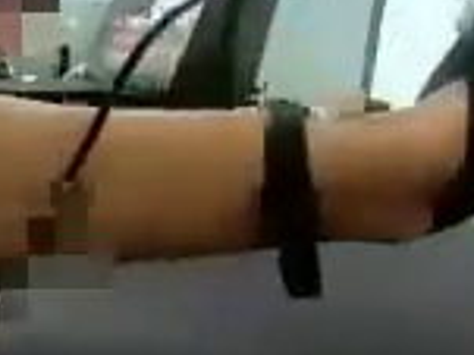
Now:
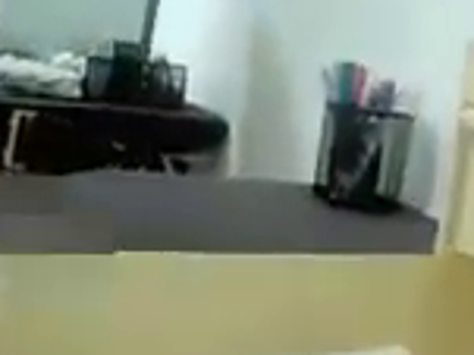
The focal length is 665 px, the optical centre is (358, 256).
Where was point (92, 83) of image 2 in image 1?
hidden
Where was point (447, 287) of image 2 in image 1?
out of view
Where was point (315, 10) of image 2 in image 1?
out of view
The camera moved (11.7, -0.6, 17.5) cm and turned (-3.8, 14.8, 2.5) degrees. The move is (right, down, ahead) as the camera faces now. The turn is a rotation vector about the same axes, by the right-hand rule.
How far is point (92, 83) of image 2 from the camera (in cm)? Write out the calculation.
Match in image 1: hidden, so can't triangulate
Depth by eye ≈ 127.3 cm
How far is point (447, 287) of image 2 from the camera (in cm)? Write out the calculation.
Match in image 1: out of view, so can't triangulate
Depth by eye ≈ 27.5 cm
